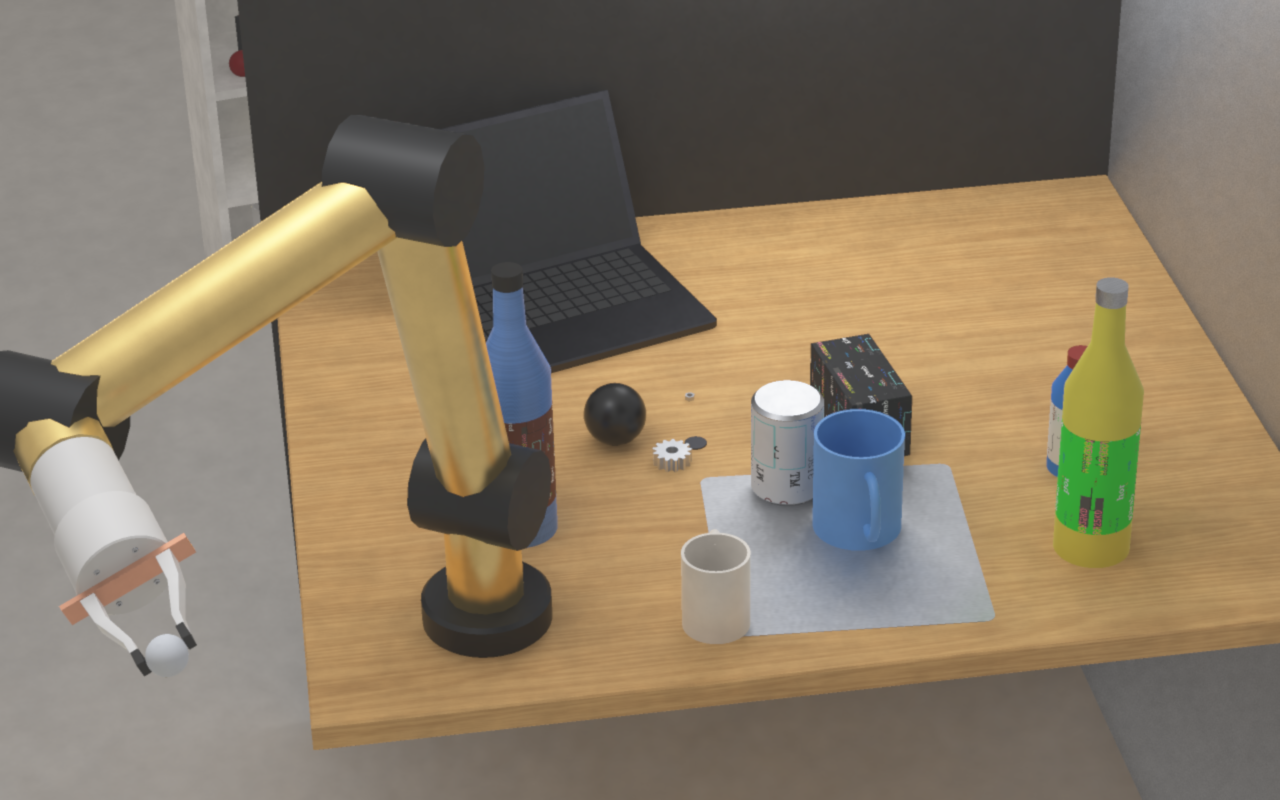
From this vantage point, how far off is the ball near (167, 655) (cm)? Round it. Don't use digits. Two hundred twelve centimetres
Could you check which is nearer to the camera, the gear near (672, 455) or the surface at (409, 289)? The surface at (409, 289)
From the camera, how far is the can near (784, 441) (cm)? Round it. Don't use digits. Two hundred eighty-two centimetres
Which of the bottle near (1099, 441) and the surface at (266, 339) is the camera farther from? The surface at (266, 339)
